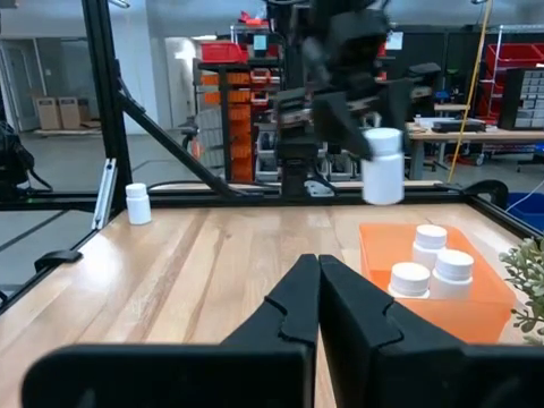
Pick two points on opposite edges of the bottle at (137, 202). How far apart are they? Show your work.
Actual span ≈ 7.1 cm
Edges: (135, 184), (141, 223)
Apparent span = √((141 − 135)² + (223 − 184)²) = 39 px
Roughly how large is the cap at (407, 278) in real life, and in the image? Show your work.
Actual span ≈ 3.5 cm
Edges: (391, 277), (429, 281)
Apparent span = √((429 − 391)² + (281 − 277)²) = 38 px
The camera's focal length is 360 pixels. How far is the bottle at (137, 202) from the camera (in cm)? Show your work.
Distance = focal length × actual span / apparent span = 360 × 7.1 / 39 = 65.5 cm
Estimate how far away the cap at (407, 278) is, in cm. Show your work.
Distance = focal length × actual span / apparent span = 360 × 3.5 / 38 = 33.2 cm
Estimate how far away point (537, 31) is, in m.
3.647
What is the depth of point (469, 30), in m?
3.601
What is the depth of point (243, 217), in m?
0.682
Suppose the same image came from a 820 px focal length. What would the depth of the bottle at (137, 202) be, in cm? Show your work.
Distance = focal length × actual span / apparent span = 820 × 7.1 / 39 = 149.3 cm
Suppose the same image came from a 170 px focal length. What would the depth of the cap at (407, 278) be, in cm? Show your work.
Distance = focal length × actual span / apparent span = 170 × 3.5 / 38 = 15.7 cm
